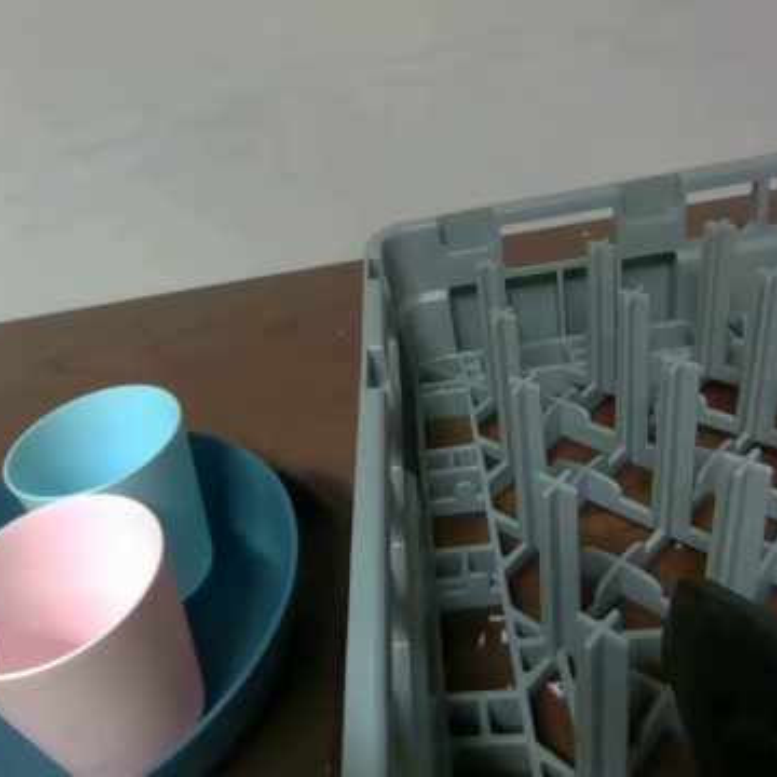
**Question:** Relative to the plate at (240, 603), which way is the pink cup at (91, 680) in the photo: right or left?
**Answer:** left

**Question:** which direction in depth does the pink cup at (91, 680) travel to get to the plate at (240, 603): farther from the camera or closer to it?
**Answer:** farther

